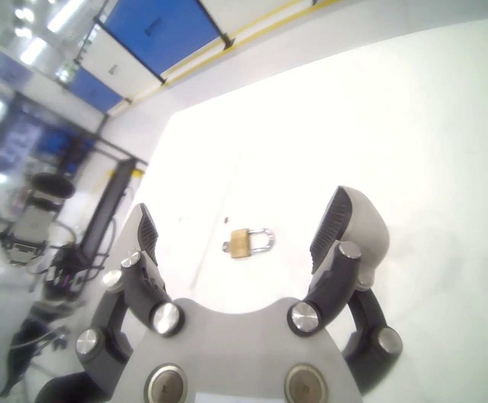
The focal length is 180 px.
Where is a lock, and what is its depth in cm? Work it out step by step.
Position in the image: (239, 245)
Edge pixels: (246, 228), (250, 255)
Span in pixels = √((250 − 246)² + (255 − 228)²) = 27 px
True span ≈ 4.3 cm
Depth = focal length × true span / span in pixels = 180 × 4.3 / 27 = 28.7 cm
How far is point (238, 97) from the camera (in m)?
0.469
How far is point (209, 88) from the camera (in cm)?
202.7
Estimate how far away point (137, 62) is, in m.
2.729
